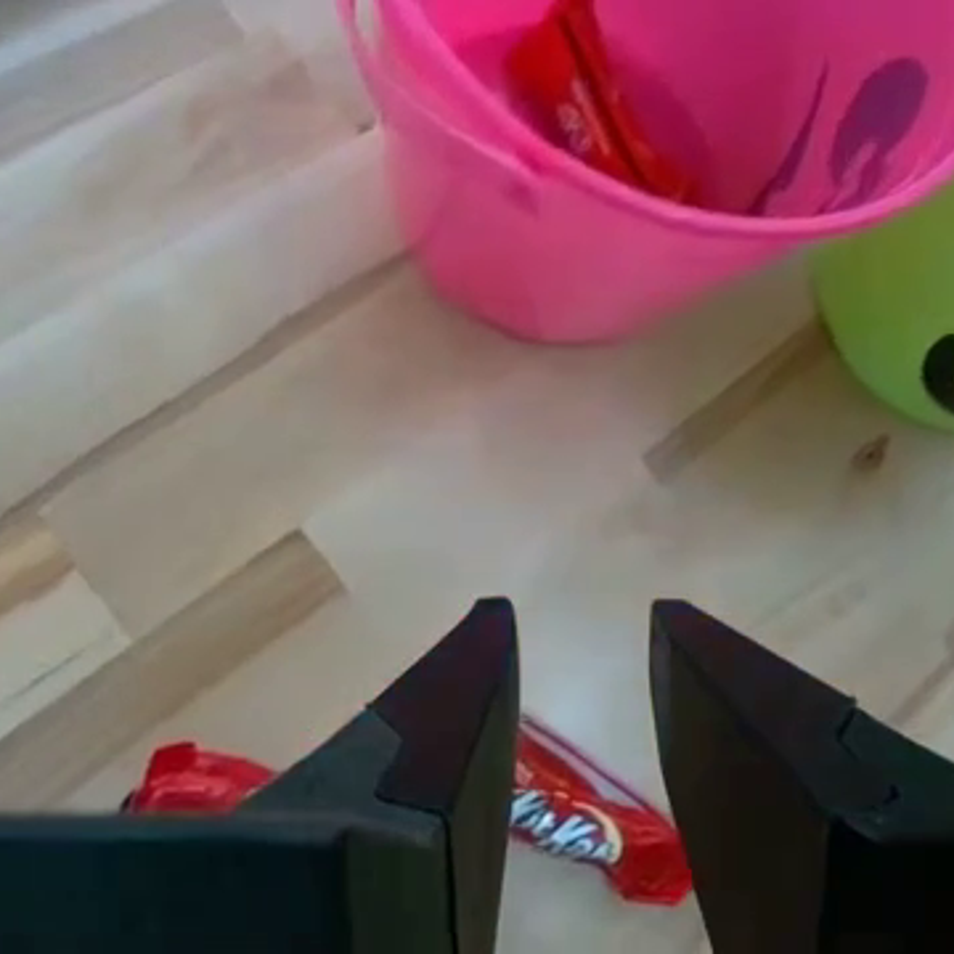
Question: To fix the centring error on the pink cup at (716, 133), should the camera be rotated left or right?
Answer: Right

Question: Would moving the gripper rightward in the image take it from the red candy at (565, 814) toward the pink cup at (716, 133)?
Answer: Yes

